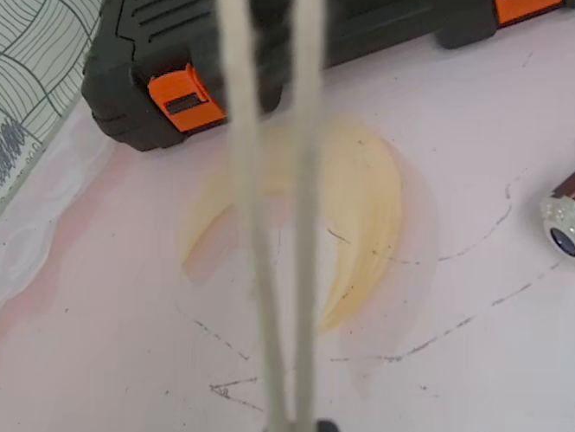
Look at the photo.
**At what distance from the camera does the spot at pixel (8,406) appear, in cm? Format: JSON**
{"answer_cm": 39.9}

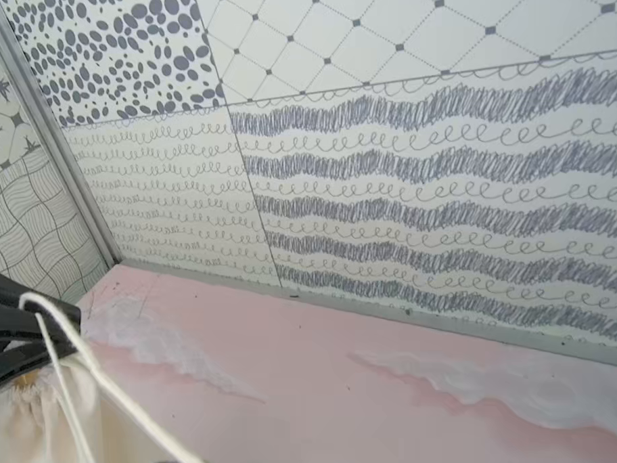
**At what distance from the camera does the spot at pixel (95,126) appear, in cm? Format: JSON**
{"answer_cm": 69.0}

